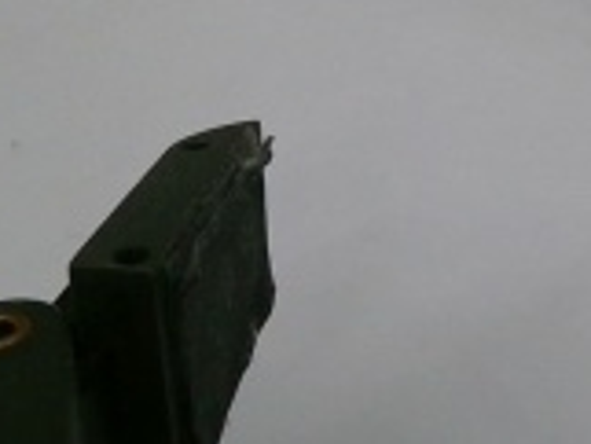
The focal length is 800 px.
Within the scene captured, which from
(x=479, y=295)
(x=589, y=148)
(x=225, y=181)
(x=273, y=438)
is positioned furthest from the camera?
(x=589, y=148)

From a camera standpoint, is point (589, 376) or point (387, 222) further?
point (387, 222)

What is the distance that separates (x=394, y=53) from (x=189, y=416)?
0.576 ft

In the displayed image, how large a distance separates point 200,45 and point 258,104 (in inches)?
1.20

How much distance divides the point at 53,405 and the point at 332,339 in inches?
4.32

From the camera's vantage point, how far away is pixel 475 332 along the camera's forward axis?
0.566 feet

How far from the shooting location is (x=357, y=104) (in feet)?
0.726

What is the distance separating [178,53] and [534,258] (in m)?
0.117

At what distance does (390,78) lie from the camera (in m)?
0.229

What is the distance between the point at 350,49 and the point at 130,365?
6.87 inches

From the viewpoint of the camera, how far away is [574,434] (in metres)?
0.157

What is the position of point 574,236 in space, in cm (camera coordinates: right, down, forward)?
(6.9, 0.4, 19.0)

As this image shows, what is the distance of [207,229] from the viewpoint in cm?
8.3

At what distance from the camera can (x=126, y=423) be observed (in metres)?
0.080

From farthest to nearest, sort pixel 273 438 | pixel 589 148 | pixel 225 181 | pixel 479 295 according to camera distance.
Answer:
pixel 589 148, pixel 479 295, pixel 273 438, pixel 225 181

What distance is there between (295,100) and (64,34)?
2.76 inches

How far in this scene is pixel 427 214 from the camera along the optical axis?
0.195 metres

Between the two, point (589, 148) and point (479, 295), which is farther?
point (589, 148)

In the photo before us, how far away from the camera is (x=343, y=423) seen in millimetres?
160

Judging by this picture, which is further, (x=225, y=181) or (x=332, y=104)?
(x=332, y=104)

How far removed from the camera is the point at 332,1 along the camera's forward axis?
0.254m

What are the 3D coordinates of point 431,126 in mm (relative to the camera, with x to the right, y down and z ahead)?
(38, -26, 216)

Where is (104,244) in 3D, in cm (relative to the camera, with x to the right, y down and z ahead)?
(-1.7, 0.2, 7.9)
